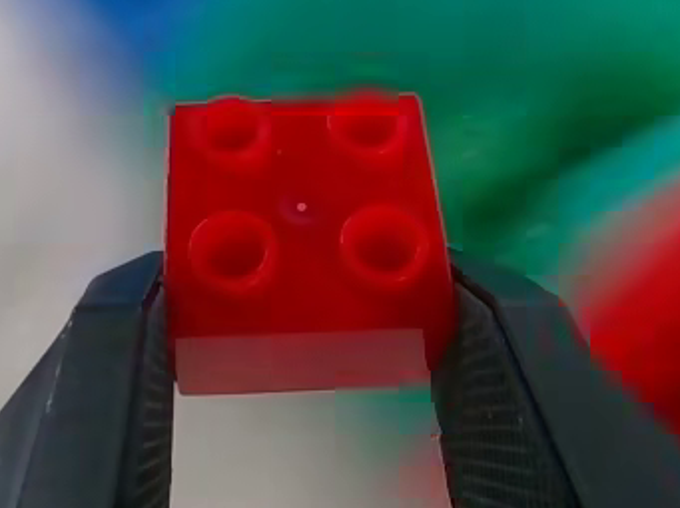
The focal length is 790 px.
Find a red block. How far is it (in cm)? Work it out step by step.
Location: (306, 242)
Opposite edges: (302, 100), (311, 389)
Size in the image = sqrt((311 - 302)**2 + (389 - 100)**2) = 289 px
Actual size ~ 3.5 cm
Depth = focal length * actual size / size in the image = 790 * 3.5 / 289 = 9.6 cm
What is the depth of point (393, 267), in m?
0.086
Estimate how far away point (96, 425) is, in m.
0.063
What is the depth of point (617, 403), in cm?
6.3
